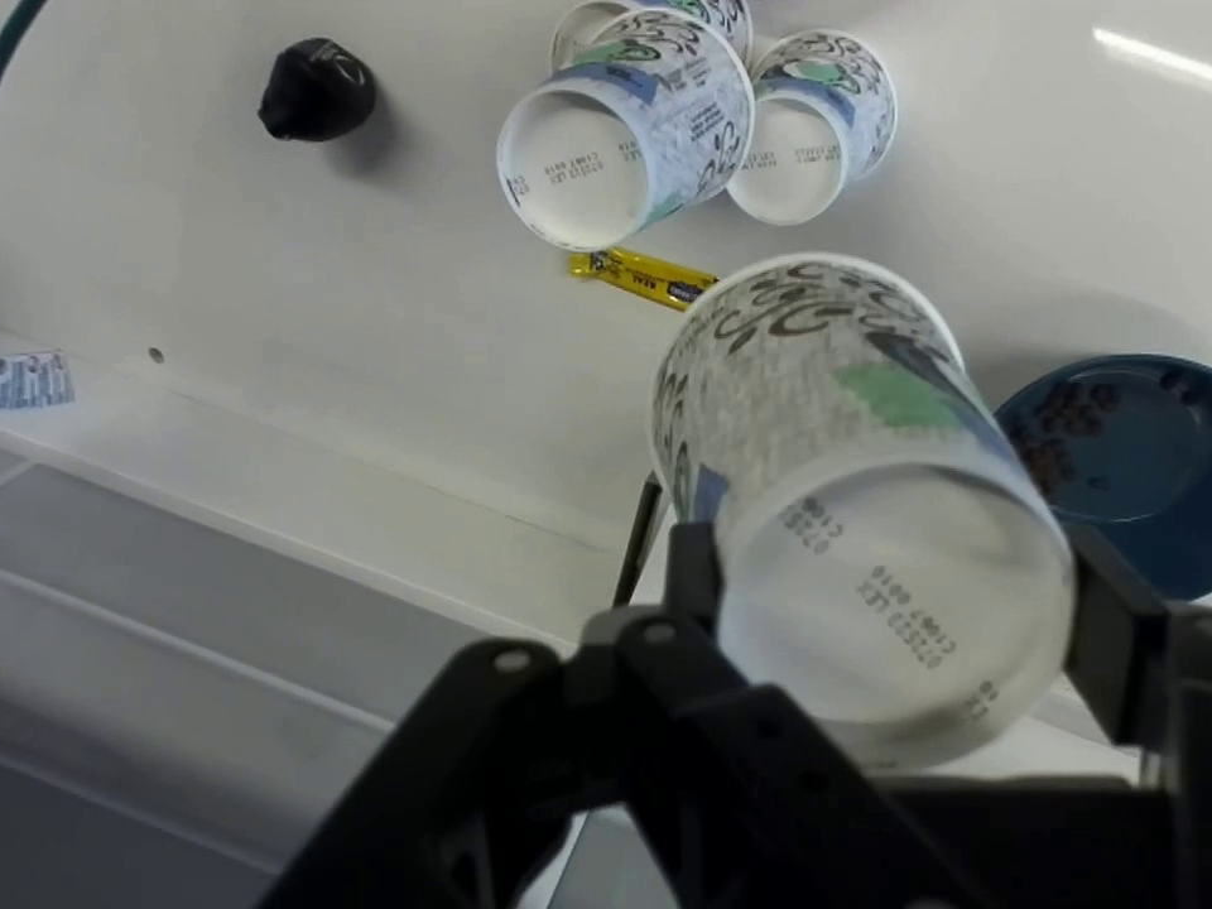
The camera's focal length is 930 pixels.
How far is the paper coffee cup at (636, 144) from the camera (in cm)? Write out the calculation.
True span ≈ 7.0 cm
Edges: (568, 65), (688, 205)
Span in the image = √((688 − 568)² + (205 − 65)²) = 184 px
Depth = focal length × true span ÷ span in the image = 930 × 7.0 ÷ 184 = 35.4 cm
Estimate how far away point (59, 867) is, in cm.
51.9
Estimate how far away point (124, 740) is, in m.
0.57
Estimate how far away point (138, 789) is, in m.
0.55
